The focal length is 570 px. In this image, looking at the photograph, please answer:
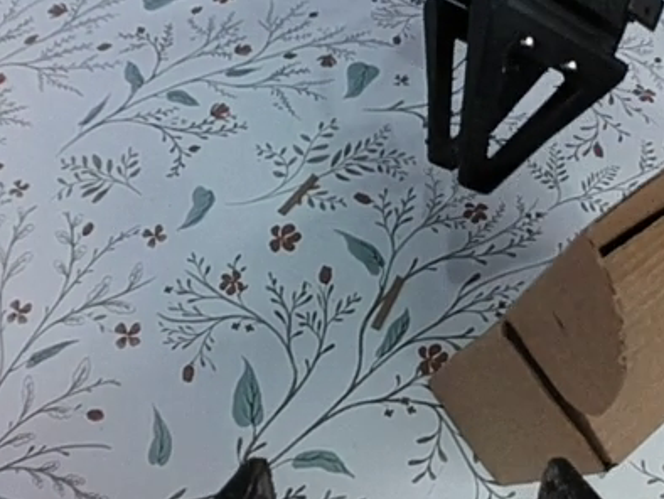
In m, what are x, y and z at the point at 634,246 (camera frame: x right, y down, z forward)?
(0.106, 0.001, 0.183)

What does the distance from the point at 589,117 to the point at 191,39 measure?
27.1cm

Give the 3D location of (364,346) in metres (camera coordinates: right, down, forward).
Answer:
(0.015, 0.046, 0.271)

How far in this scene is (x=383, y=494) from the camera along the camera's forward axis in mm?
240

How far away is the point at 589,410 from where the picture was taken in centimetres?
14.5

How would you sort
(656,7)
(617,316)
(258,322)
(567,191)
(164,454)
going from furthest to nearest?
(567,191)
(258,322)
(164,454)
(656,7)
(617,316)

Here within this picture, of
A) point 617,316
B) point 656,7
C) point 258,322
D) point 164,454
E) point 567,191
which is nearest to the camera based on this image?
point 617,316

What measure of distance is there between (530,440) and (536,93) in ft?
0.807

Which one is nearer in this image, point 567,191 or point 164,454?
point 164,454

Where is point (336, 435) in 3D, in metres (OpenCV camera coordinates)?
(0.001, 0.084, 0.252)

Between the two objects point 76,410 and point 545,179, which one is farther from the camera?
point 545,179

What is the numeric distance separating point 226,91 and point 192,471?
0.217 m

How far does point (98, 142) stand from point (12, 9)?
0.548ft

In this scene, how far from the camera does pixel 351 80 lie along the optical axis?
1.143 feet

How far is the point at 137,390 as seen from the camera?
0.839ft

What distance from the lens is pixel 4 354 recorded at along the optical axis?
25.7cm

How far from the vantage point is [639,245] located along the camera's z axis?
184 mm

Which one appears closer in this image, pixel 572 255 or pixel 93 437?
pixel 572 255

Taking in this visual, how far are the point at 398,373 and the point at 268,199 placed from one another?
0.114m

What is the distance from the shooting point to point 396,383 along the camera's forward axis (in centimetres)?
26.4

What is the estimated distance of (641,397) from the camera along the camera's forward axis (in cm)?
16.0

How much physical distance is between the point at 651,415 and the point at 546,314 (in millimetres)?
56

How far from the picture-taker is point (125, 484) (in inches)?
9.27
